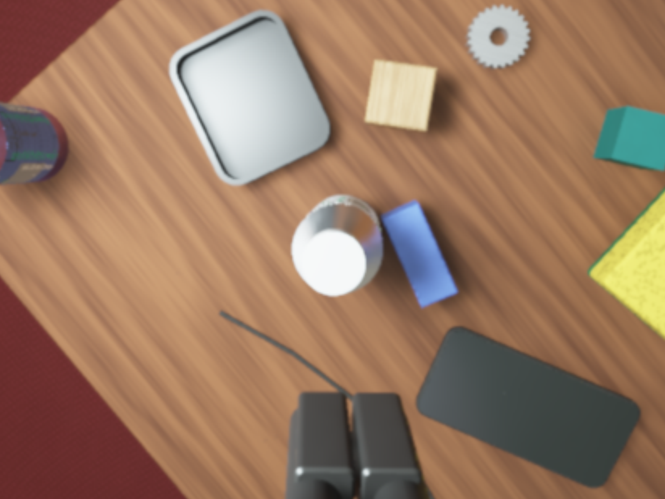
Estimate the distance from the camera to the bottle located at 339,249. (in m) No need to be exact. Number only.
0.30
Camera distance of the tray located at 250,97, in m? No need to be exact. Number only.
0.43
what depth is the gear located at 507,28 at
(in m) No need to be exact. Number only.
0.40
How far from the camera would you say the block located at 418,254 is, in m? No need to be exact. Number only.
0.40
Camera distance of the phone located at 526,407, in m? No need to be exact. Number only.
0.44
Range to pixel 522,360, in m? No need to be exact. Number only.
0.44
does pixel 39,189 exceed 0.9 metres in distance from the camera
No
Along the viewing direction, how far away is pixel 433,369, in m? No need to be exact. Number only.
0.44
